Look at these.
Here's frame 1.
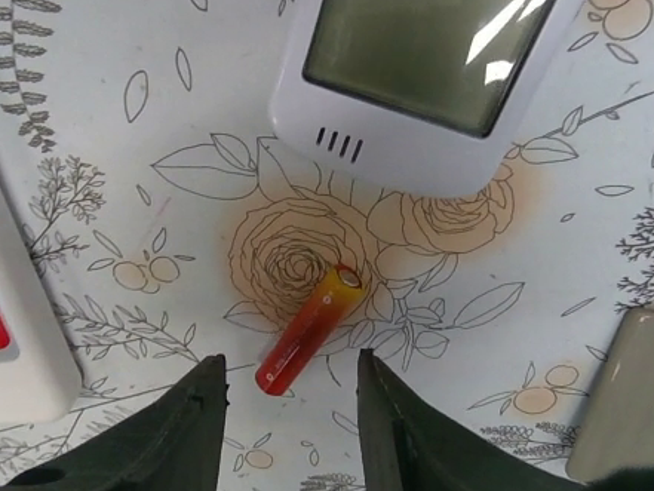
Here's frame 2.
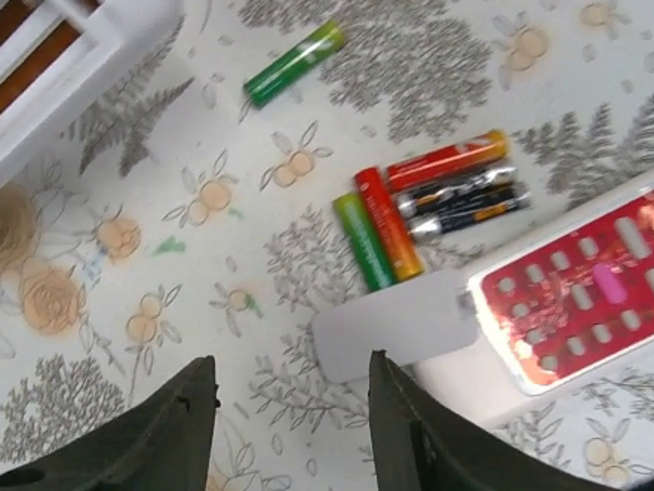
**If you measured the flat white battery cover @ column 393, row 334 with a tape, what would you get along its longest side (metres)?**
about 0.06 m

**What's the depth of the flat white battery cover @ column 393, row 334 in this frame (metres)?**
about 0.20 m

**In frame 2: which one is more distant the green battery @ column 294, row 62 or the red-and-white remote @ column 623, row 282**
the green battery

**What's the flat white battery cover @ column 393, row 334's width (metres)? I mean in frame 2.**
about 0.03 m

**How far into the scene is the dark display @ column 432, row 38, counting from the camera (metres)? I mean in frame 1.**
about 0.10 m

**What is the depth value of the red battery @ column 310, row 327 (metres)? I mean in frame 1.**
about 0.15 m

